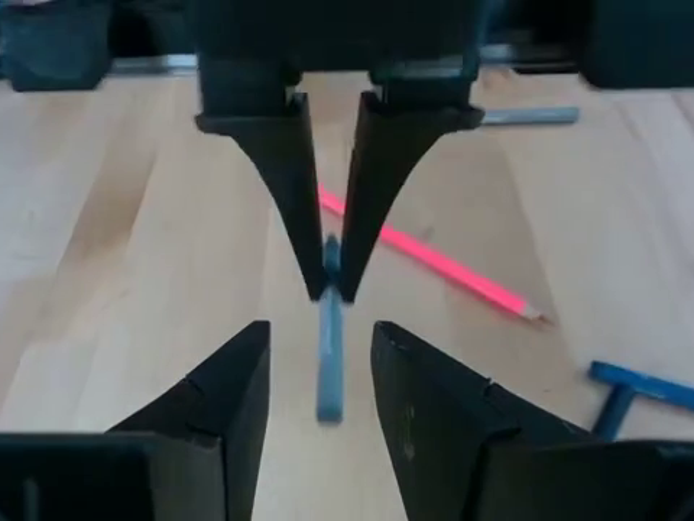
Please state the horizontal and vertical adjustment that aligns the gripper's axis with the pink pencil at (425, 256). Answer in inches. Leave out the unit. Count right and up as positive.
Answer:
[2.5, -0.9]
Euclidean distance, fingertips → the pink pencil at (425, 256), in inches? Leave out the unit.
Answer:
6.0
